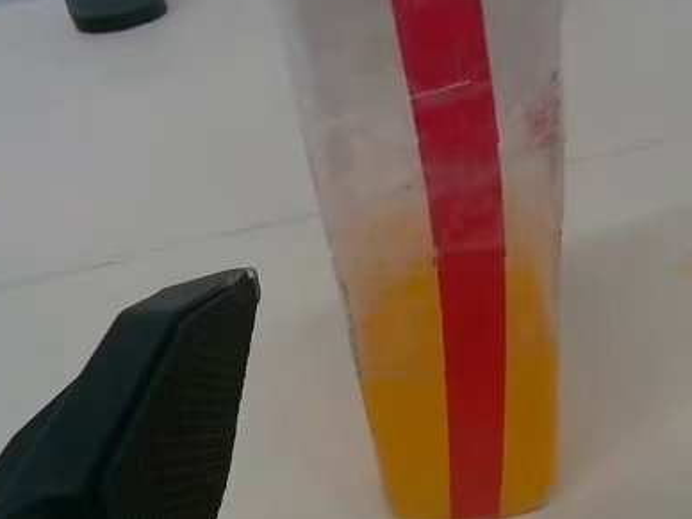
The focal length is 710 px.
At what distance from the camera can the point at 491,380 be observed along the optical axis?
14.0cm

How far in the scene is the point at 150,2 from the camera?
503mm

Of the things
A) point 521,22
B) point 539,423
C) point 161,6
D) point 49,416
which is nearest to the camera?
point 49,416

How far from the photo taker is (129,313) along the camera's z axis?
0.266 ft

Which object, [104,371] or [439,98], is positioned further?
[439,98]

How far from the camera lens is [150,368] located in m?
0.072

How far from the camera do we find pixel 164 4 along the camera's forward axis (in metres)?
0.521

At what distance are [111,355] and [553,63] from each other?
0.074 meters

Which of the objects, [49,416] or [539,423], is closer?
[49,416]

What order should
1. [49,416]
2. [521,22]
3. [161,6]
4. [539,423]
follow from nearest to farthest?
1. [49,416]
2. [521,22]
3. [539,423]
4. [161,6]

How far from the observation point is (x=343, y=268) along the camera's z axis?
5.00 inches

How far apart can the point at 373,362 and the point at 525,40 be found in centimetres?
6.9

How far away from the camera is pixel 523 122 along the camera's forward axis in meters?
0.108

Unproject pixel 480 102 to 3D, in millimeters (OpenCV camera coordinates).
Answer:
(21, -24, 106)

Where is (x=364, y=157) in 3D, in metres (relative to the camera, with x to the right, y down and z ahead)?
(0.003, -0.016, 0.113)

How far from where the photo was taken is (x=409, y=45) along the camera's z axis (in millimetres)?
101

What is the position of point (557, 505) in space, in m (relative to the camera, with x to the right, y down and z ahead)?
(0.052, 0.061, 0.170)

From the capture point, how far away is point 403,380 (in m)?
0.141

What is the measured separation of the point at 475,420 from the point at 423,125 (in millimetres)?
68

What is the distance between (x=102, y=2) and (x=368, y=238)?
0.439 m

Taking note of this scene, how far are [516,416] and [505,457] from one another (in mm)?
13

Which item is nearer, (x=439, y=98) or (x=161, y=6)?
(x=439, y=98)
